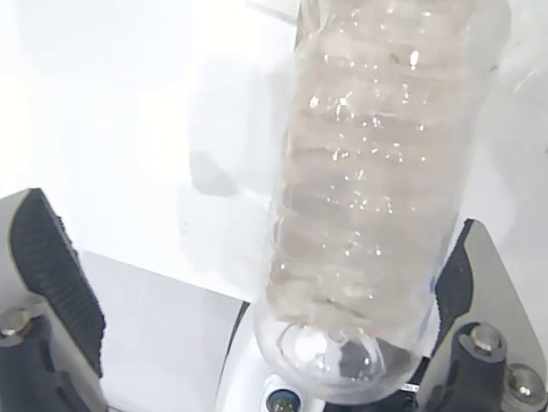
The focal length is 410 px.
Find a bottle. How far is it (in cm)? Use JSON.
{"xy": [405, 21], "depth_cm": 10.6}
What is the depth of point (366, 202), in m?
0.118
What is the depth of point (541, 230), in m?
0.174
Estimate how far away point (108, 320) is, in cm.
98.3
